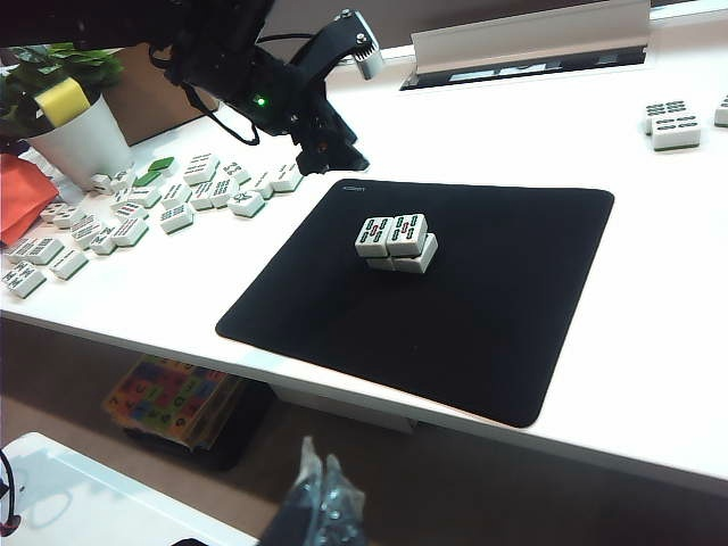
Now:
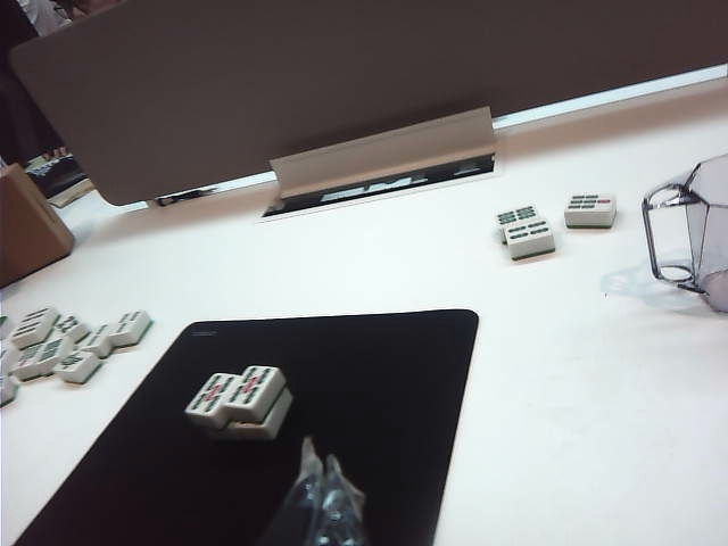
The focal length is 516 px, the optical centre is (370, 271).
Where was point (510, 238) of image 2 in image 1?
[656, 129]
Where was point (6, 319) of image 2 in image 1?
[173, 159]
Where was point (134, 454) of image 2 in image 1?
[305, 272]
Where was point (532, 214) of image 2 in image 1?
[683, 108]
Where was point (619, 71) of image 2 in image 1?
out of view
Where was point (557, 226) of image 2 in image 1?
[705, 123]
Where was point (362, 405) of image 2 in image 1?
[500, 256]
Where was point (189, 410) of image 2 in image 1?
[358, 242]
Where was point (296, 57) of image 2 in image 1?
out of view
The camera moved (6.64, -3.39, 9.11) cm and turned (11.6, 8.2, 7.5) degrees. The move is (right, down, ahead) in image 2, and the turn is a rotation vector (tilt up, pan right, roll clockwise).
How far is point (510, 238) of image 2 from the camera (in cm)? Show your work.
Match in image 1: (656, 129)
Lens distortion: small
Without the rotation = (656, 129) rotated by (-11.6, -8.2, -7.5) degrees = (545, 214)
Shift in x = 545 - 510 = 35 px
Pixels from centre = 545 - 370 = 175 px
Depth = (focal length * move right - pixels from centre * move ahead) / shift = (516 * 6.64 - 175 * 9.11) / 35 = (3426.24 - 1594.25) / 35 = 1831.99 / 35 = 52.3 cm
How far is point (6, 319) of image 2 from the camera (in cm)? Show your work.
Match in image 1: (173, 159)
Lens distortion: small
Without the rotation = (173, 159) rotated by (-11.6, -8.2, -7.5) degrees = (81, 294)
Shift in x = 81 - 6 = 75 px
Pixels from centre = 81 - 370 = -289 px
Depth = (focal length * move right - pixels from centre * move ahead) / shift = (516 * 6.64 - (-289) * 9.11) / 75 = (3426.24 - (-2632.79)) / 75 = 6059.03 / 75 = 80.8 cm
